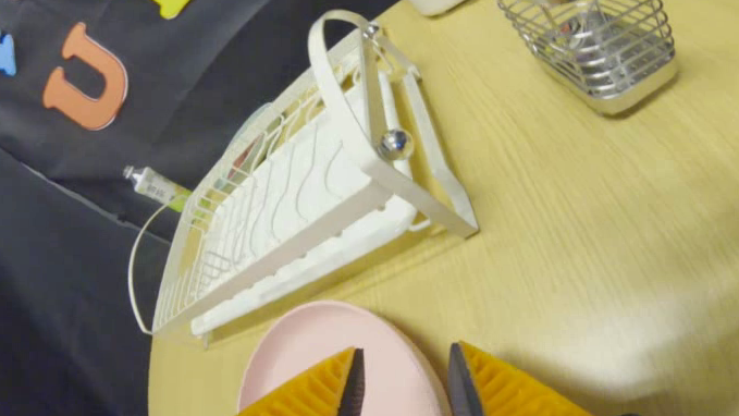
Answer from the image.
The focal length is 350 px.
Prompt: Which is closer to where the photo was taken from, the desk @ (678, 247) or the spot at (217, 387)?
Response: desk @ (678, 247)

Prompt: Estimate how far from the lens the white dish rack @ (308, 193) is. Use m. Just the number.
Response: 0.369

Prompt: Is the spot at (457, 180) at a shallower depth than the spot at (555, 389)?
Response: no

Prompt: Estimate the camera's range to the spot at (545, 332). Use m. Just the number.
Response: 0.134

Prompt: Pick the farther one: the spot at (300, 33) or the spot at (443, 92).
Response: spot at (300, 33)

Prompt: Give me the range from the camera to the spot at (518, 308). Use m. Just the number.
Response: 0.150

